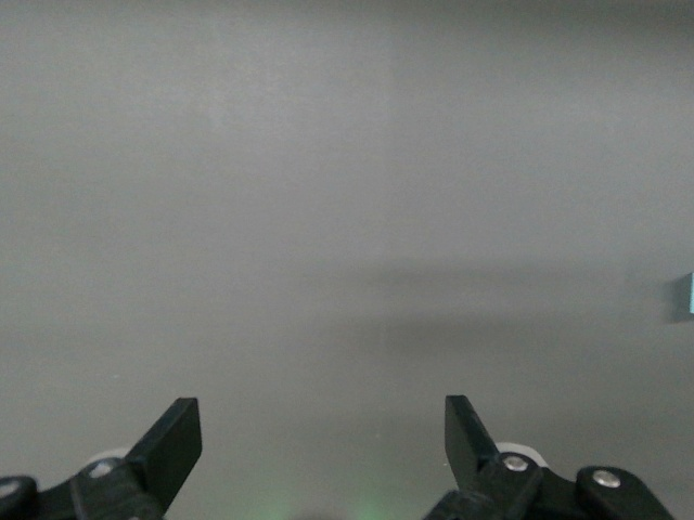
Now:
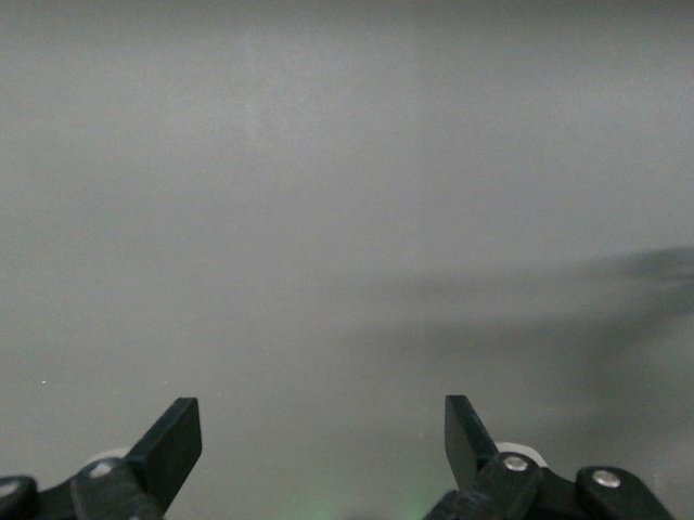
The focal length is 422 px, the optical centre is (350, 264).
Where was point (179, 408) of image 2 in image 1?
on the gripper
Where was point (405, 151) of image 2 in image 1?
[375, 149]
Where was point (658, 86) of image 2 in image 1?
[627, 100]
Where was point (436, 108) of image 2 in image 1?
[409, 108]
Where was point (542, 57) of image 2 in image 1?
[517, 63]
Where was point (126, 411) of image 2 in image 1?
[72, 404]
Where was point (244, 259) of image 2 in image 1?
[204, 252]
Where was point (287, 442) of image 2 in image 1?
[243, 440]
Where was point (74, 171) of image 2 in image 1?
[20, 149]
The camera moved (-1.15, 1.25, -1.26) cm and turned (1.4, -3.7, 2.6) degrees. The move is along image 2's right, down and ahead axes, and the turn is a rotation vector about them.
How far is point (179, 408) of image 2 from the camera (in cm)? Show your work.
In image 1: it moves with the camera, so can't triangulate
Depth ≈ 14.0 cm
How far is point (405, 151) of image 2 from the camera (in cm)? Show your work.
In image 1: (375, 149)
Lens distortion: small
Without the rotation = (375, 149) rotated by (-1.4, 3.7, -2.6) degrees = (397, 158)
Disparity in x = 397 - 405 = -8 px, too small to triangulate
Depth ≈ 54.4 cm
